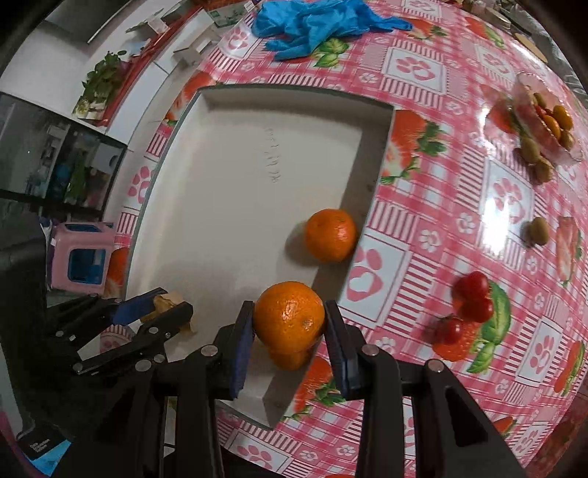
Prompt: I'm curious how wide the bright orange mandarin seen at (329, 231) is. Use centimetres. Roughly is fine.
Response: 3 centimetres

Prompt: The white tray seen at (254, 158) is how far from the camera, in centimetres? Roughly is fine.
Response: 20 centimetres

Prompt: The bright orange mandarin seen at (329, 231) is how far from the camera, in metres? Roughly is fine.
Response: 0.15 metres

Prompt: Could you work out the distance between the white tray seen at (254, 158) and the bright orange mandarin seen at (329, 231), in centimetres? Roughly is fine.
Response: 11 centimetres

